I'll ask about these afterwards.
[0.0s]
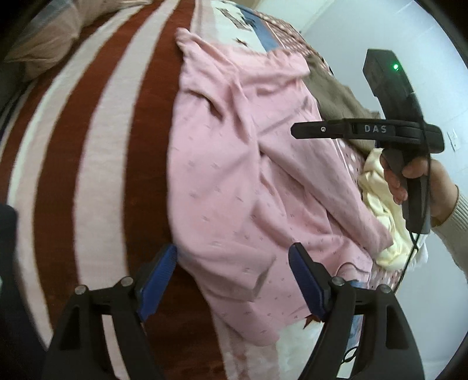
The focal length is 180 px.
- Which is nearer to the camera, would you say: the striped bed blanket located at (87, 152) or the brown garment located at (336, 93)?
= striped bed blanket
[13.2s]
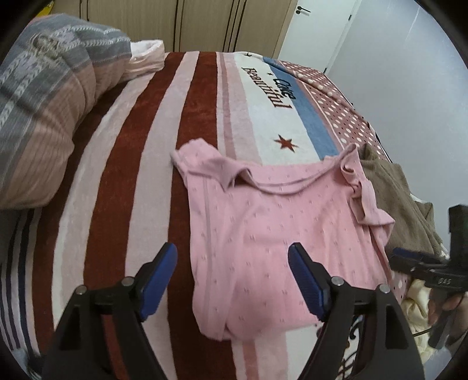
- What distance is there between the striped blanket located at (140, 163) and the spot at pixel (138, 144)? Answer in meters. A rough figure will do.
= 0.05
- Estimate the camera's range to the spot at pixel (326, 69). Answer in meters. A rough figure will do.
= 1.75
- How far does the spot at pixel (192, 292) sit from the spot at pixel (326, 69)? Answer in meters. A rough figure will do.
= 2.79
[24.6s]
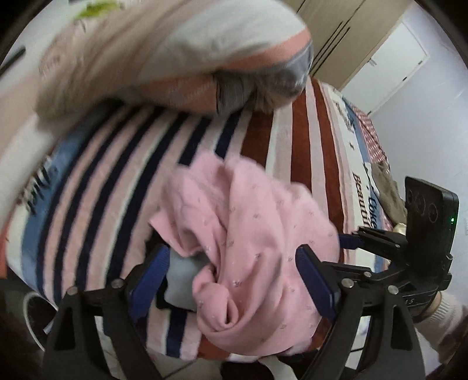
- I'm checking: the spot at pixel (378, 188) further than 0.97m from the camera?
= no
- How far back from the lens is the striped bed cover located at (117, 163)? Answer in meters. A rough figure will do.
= 0.35
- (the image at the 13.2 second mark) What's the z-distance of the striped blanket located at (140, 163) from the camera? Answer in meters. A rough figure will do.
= 0.27
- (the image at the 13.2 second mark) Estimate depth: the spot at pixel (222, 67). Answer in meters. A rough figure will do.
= 0.50
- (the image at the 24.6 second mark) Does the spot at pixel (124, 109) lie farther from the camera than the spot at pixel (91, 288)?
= yes
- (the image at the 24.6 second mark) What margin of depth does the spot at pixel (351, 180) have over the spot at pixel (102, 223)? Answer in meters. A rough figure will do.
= 0.28
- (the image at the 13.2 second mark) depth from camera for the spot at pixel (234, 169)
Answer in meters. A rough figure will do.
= 0.24
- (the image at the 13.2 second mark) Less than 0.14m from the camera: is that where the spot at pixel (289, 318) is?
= no
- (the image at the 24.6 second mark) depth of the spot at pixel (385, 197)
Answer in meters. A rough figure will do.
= 0.60
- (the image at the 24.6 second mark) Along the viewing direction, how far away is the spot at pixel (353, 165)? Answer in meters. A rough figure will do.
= 0.63
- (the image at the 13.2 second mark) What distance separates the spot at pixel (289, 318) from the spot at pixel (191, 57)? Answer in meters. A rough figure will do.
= 0.80
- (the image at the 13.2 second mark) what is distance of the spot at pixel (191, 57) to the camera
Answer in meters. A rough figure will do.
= 0.52
